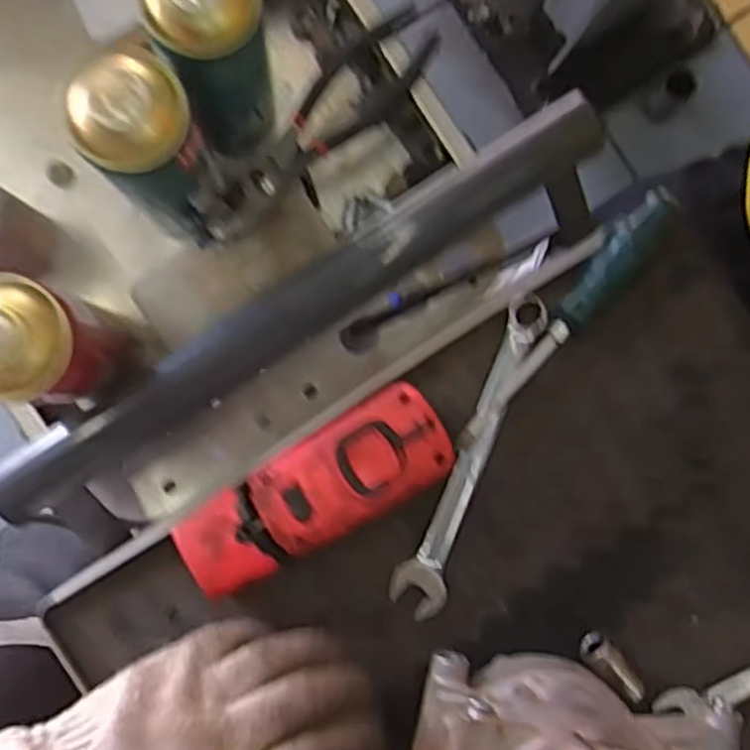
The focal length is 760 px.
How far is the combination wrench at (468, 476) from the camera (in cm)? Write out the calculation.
Opposite edges: (533, 294), (414, 620)
Physical span across the view ≈ 20.9 cm
Span in pixels = √((533 - 414)² + (620 - 294)²) = 347 px
Distance = focal length · physical span / span in pixels = 760 · 20.9 / 347 = 45.8 cm
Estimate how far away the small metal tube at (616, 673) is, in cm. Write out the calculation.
Opposite edges: (582, 637), (644, 699)
Physical span across the view ≈ 5.3 cm
Span in pixels = √((644 - 582)² + (699 - 637)²) = 88 px
Distance = focal length · physical span / span in pixels = 760 · 5.3 / 88 = 45.8 cm
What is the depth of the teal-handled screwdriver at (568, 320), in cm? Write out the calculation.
Opposite edges: (662, 187), (466, 449)
Physical span across the view ≈ 19.5 cm
Span in pixels = √((662 - 466)² + (449 - 187)²) = 327 px
Distance = focal length · physical span / span in pixels = 760 · 19.5 / 327 = 45.3 cm
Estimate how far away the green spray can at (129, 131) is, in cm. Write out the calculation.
Opposite edges: (65, 91), (210, 237)
Physical span across the view ≈ 12.0 cm
Span in pixels = √((210 - 65)² + (237 - 91)²) = 206 px
Distance = focal length · physical span / span in pixels = 760 · 12.0 / 206 = 44.3 cm
